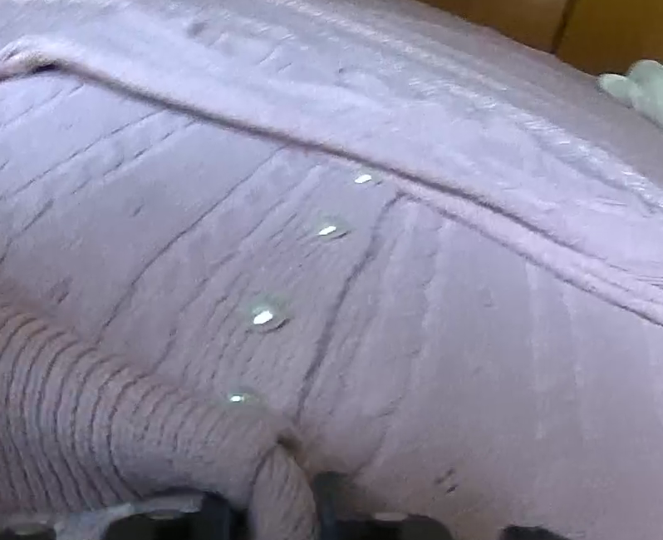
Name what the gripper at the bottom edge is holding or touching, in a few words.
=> Ribbed knitted fabric
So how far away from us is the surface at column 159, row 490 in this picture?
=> 11.2 centimetres
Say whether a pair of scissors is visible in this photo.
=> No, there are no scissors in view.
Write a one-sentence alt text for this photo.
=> A close-up of a pale lilac knitted garment with a row of shiny buttons, seen from a robot's gripper.
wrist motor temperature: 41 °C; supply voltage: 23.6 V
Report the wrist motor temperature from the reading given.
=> 41 °C
